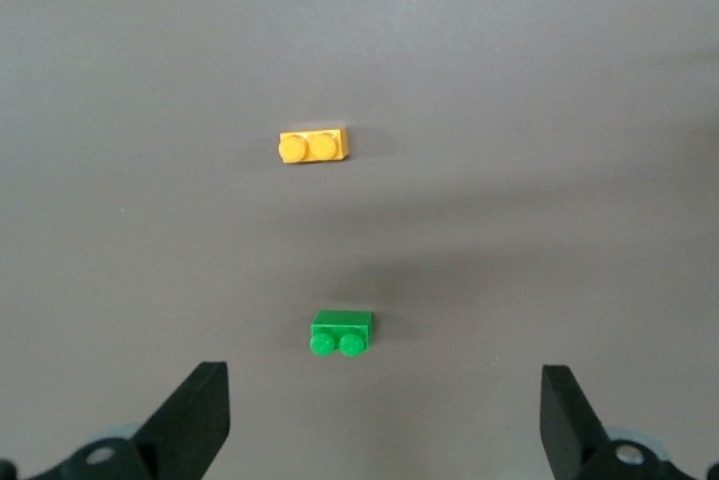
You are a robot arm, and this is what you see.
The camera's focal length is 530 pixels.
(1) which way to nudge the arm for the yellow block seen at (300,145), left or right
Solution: Left, I think.
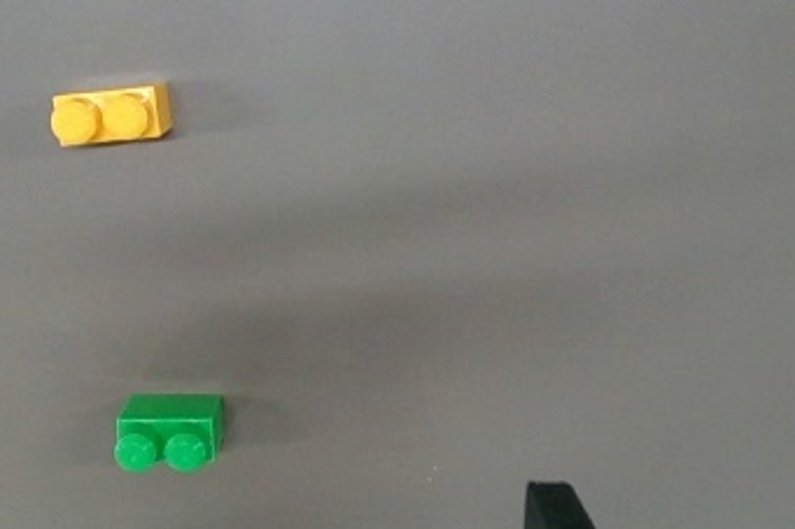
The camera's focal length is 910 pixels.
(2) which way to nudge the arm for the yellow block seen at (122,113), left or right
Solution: Left, I think.
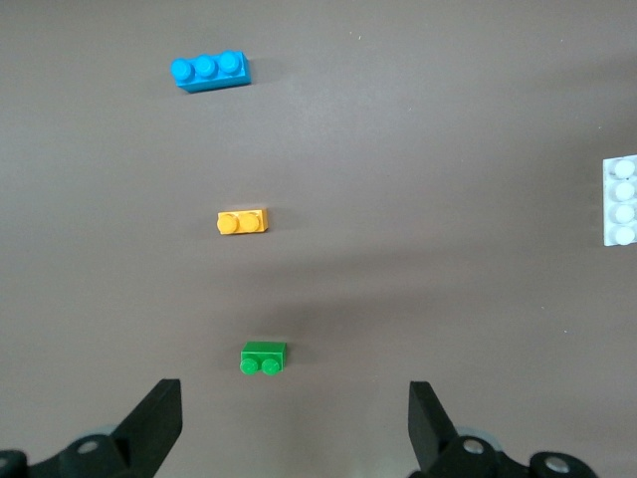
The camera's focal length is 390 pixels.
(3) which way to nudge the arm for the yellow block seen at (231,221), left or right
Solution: Left, I think.
